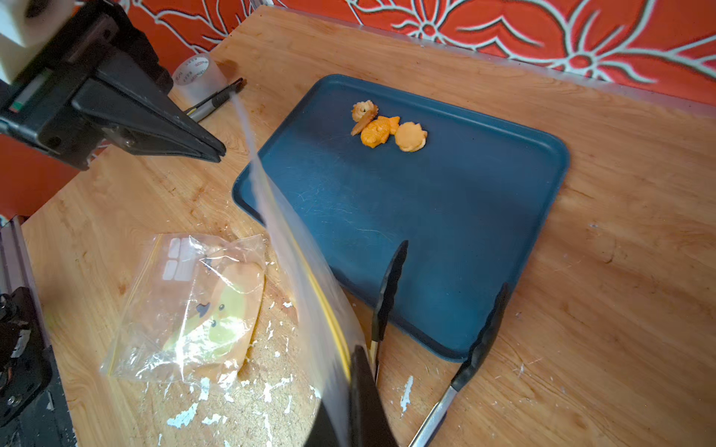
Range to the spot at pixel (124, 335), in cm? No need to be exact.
Roughly 34cm from the viewpoint.

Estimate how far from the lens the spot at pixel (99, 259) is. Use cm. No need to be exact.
41cm.

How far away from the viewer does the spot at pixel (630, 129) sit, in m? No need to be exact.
Approximately 0.29m.

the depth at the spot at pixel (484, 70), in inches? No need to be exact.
I'd estimate 15in.

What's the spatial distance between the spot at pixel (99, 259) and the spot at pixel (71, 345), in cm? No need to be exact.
I get 12cm.

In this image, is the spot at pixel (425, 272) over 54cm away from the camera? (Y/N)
N.

